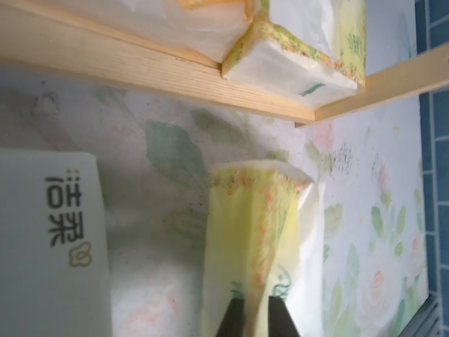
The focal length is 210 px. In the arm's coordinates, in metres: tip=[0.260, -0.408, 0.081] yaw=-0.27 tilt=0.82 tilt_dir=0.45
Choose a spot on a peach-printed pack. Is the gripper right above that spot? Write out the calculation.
Peach-printed pack: pixel (154, 12)
Where the gripper would land: (256, 300)
Gap right in the picture ≈ -0.041 m
Gap up in the picture ≈ 0.110 m
Picture right, in the arm's axes = (cos(yaw), sin(yaw)) = (cos(-0.27), sin(-0.27)) = (0.964, -0.267)
Picture up, in the arm's axes = (-sin(yaw), cos(yaw)) = (0.267, 0.964)
Move = gap right × picture right + gap up × picture up = -0.041 × (0.964, -0.267) + 0.110 × (0.267, 0.964) = (-0.010, 0.117) m
Target = tip + move = (0.260, -0.408) + (-0.010, 0.117) = (0.250, -0.291) m
Length of the move = √((-0.010)² + 0.117²) = 0.117 m
Lined up (within 0.02 m)? 0.117 ≥ 0.02, so no
